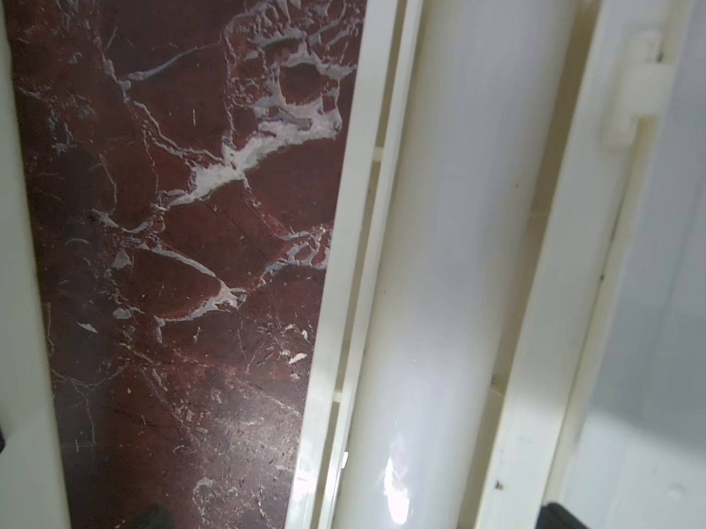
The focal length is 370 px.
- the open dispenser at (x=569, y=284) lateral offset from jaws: right 7.2 cm
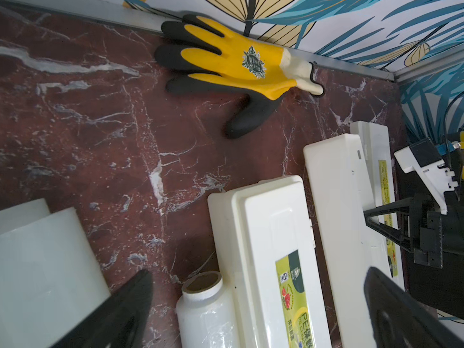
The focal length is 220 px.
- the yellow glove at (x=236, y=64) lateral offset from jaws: left 2.7 cm
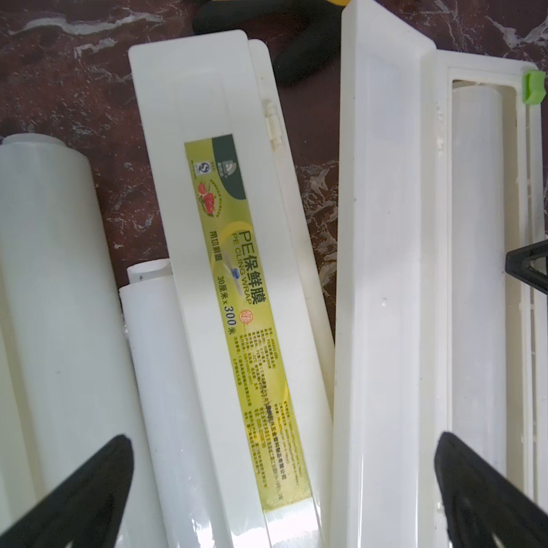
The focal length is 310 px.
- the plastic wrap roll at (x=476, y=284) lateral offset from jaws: right 14.4 cm
